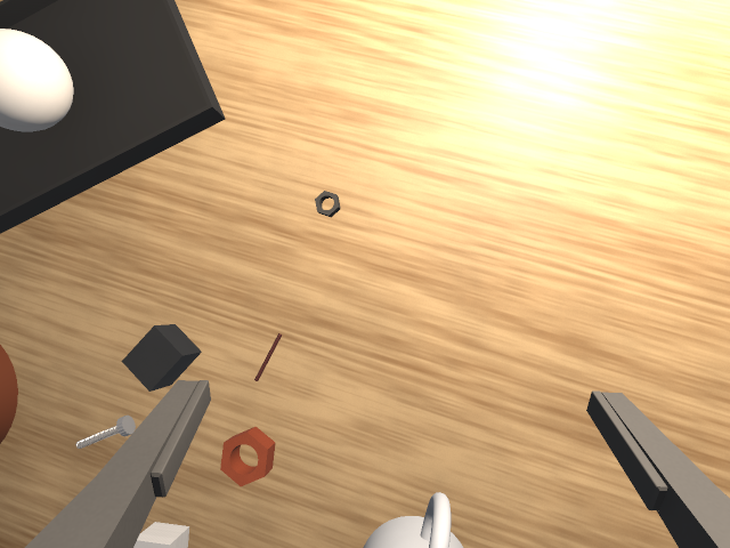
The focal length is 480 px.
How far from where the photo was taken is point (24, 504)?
1.194ft

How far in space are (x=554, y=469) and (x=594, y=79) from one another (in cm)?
26.8

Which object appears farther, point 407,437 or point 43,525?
point 43,525

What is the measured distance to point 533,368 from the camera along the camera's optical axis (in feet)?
1.057

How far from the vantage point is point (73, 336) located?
1.208ft

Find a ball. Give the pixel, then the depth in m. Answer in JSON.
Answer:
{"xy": [31, 83], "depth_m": 0.325}

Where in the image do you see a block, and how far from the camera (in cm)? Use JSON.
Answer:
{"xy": [161, 356], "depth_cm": 32.8}

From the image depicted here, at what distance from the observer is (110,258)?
369 mm

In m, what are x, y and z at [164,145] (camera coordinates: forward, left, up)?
(0.363, 0.153, 0.098)

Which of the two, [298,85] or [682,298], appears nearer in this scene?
[682,298]

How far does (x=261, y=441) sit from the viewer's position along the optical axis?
330 mm

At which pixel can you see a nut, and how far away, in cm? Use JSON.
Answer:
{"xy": [322, 199], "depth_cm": 34.4}

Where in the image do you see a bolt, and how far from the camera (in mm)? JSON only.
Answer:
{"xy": [120, 428], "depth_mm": 343}

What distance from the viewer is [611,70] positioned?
329 mm

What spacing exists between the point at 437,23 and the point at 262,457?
333mm

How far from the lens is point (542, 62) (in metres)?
0.336

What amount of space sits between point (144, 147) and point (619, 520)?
0.419m

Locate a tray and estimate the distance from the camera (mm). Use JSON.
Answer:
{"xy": [108, 97], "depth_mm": 375}

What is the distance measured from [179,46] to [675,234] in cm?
38.6

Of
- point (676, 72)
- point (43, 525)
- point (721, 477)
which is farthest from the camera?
point (43, 525)

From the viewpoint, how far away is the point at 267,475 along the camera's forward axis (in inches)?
13.42

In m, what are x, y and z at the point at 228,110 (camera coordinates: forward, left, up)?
(0.364, 0.104, 0.125)
